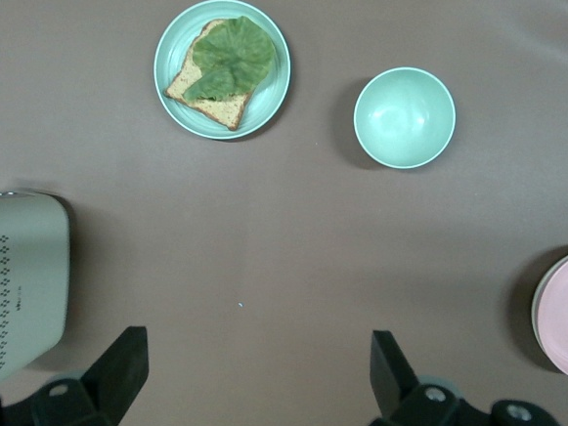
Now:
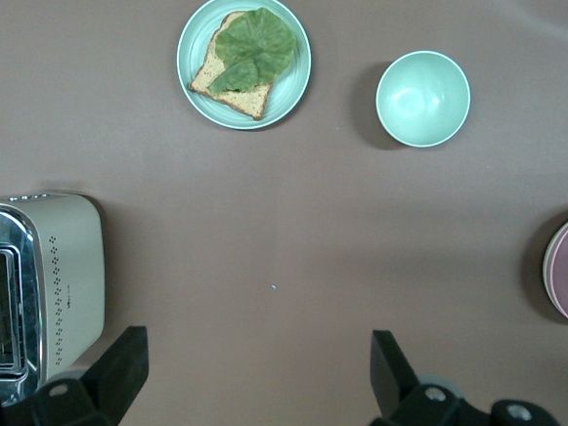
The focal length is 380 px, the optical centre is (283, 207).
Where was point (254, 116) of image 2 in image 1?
[229, 126]
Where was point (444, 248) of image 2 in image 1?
[423, 278]
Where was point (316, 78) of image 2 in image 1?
[296, 90]
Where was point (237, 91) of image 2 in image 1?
[211, 99]
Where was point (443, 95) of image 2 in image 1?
[428, 115]
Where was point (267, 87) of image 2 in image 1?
[244, 97]
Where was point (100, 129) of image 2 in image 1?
[76, 130]
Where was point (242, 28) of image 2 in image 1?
[222, 36]
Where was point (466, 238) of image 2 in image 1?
[448, 269]
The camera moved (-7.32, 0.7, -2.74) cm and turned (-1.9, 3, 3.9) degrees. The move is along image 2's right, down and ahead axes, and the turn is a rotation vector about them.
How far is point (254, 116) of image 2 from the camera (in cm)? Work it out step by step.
In image 1: (229, 126)
Lens distortion: small
Corrected for the turn = (229, 126) rotated by (1.9, -3, -3.9) degrees = (202, 117)
Parallax in x = 202 − 254 = -52 px
Pixels from centre = 202 − 283 = -81 px
Depth = (focal length × move right − pixels from centre × move ahead) ÷ parallax = (380 × (-7.32) − (-81) × (-2.74)) ÷ (-52) = (-2781.6 − 221.94) ÷ (-52) = -3003.54 ÷ (-52) = 57.8 cm
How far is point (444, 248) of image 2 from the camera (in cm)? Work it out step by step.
In image 1: (423, 278)
Lens distortion: small
Corrected for the turn = (423, 278) rotated by (1.9, -3, -3.9) degrees = (404, 255)
Parallax in x = 404 − 444 = -40 px
Pixels from centre = 404 − 283 = 121 px
Depth = (focal length × move right − pixels from centre × move ahead) ÷ parallax = (380 × (-7.32) − 121 × (-2.74)) ÷ (-40) = (-2781.6 − (-331.54)) ÷ (-40) = -2450.06 ÷ (-40) = 61.3 cm
